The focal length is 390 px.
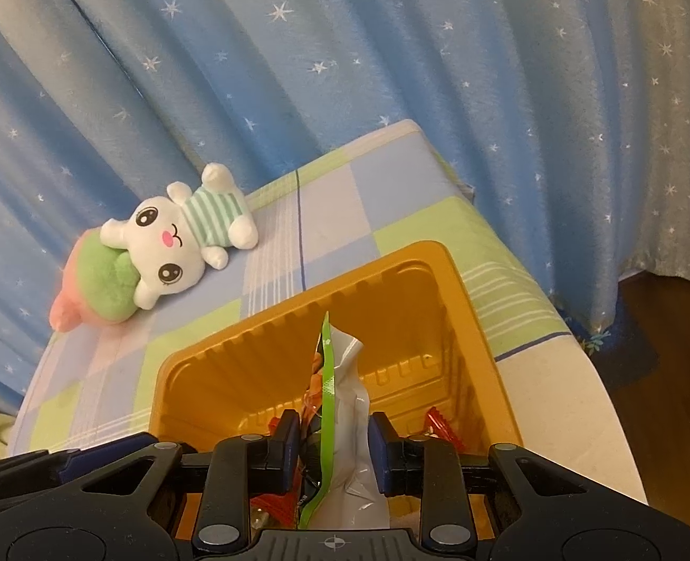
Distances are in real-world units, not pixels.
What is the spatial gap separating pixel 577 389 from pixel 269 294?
11.09 inches

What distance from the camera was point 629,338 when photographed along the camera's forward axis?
0.862 m

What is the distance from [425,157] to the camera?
42.6cm

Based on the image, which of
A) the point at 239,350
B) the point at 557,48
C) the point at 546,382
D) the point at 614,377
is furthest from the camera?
the point at 614,377

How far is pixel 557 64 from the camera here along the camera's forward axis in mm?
495

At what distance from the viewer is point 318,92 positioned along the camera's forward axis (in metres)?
0.539

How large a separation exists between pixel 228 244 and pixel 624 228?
0.958 metres

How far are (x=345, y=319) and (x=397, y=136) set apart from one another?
33.5cm

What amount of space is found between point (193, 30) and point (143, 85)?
0.116 meters

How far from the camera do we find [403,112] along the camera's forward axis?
1.827 ft

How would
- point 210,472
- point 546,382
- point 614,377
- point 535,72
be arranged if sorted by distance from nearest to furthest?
point 210,472
point 546,382
point 535,72
point 614,377

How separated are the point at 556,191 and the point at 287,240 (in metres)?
0.592

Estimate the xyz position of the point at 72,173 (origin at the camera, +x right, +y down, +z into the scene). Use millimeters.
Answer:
(-510, -220, 602)

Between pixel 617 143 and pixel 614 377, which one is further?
pixel 614 377

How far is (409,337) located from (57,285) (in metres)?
0.834

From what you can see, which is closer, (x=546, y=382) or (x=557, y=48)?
(x=546, y=382)

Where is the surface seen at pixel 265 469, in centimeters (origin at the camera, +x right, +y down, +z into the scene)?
(-1.9, 4.5, 8.5)

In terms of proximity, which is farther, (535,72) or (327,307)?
(535,72)

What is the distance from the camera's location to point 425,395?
23.0 cm

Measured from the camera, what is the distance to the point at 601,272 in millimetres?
758

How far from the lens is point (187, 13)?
18.58 inches

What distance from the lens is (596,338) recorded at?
0.910 m

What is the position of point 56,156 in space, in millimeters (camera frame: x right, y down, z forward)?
(-531, -251, 568)
